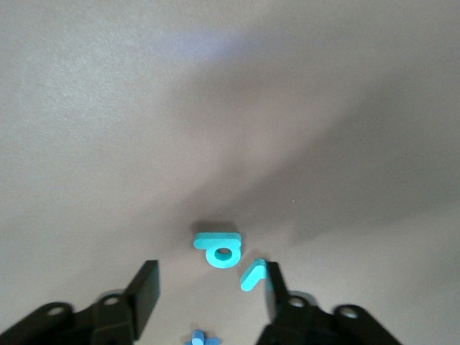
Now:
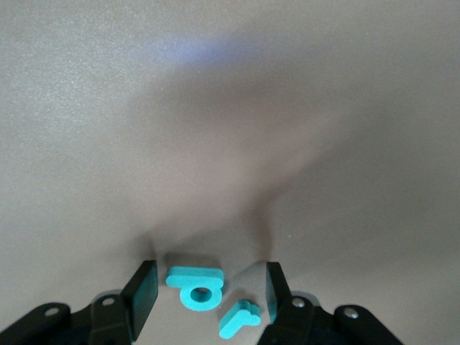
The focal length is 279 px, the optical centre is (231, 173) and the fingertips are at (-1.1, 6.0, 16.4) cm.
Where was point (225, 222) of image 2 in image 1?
[239, 193]
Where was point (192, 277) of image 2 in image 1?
[215, 239]
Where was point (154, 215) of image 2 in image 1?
[181, 191]
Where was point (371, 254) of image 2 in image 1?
[370, 216]
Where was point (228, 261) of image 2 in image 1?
[244, 225]
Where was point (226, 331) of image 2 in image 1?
[246, 285]
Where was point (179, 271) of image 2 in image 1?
[203, 235]
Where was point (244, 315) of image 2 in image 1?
[260, 270]
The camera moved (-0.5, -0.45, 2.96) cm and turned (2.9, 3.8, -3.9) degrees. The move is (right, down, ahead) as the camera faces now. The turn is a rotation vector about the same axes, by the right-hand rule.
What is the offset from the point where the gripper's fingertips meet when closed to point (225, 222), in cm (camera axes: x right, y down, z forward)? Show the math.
Match in image 1: (239, 193)
Lens distortion: small
Without the rotation = (239, 193) rotated by (-2.9, -3.8, 3.9) degrees = (219, 207)
Shift in y = 207 - 222 = -15 px
Pixels from centre = 207 - 173 = 34 px
Depth = (focal length * move down - pixels from centre * move ahead) / shift = (279 * (-0.45) - 34 * 2.96) / (-15) = (-125.55 - 100.64) / (-15) = -226.19 / (-15) = 15.1 cm
Right of the camera = (x - centre x) * depth / focal length = (225 - 231) * 15.1 / 279 = -0.3 cm
Down from the camera = (y - centre y) * depth / focal length = (222 - 173) * 15.1 / 279 = 2.7 cm
Offset = (right, down, depth) - fingertips = (-0.3, 2.7, 15.1) - (-1.1, 6.0, 16.4) = (0.8, -3.3, -1.3) cm
Between the fingers? no
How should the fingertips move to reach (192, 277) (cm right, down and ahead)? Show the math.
Match in image 1: (215, 239)
Lens distortion: small
Without the rotation = (215, 239) rotated by (-2.9, -3.8, 3.9) degrees = (191, 253)
Shift in y = 253 - 277 = -24 px
Pixels from centre = 253 - 173 = 80 px
Depth = (focal length * move down - pixels from centre * move ahead) / shift = (279 * (-0.45) - 80 * 2.96) / (-24) = (-125.55 - 236.8) / (-24) = -362.35 / (-24) = 15.1 cm
Right of the camera = (x - centre x) * depth / focal length = (192 - 231) * 15.1 / 279 = -2.1 cm
Down from the camera = (y - centre y) * depth / focal length = (277 - 173) * 15.1 / 279 = 5.6 cm
Offset = (right, down, depth) - fingertips = (-2.1, 5.6, 15.1) - (-1.1, 6.0, 16.4) = (-1.0, -0.4, -1.3) cm
Between the fingers? yes
